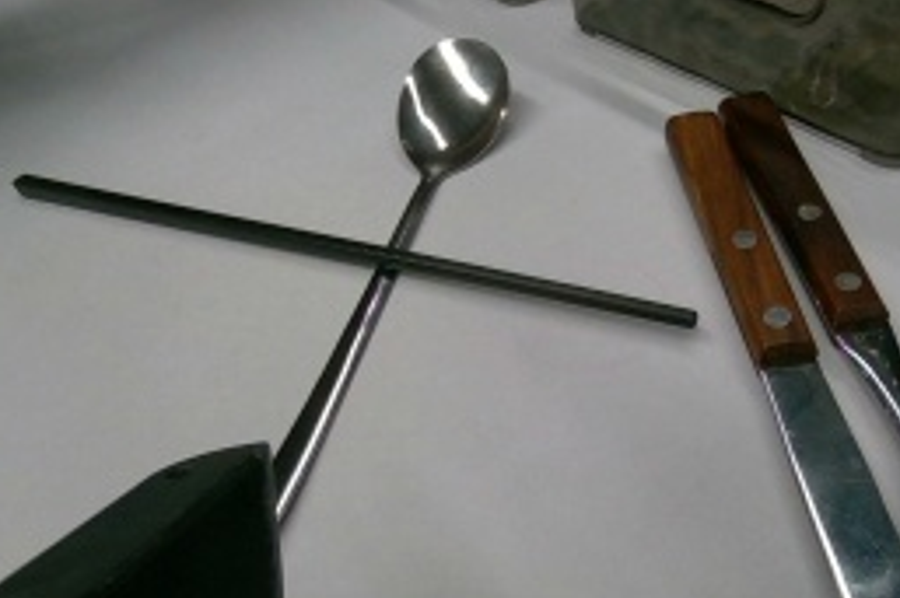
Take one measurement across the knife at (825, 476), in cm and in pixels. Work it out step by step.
Actual span: about 1.3 cm
Edges: (801, 486), (863, 462)
Apparent span = sqrt((863 - 801)^2 + (486 - 462)^2) = 66 px
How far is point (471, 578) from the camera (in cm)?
14.5
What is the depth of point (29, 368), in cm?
20.0
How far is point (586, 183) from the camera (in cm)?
22.2
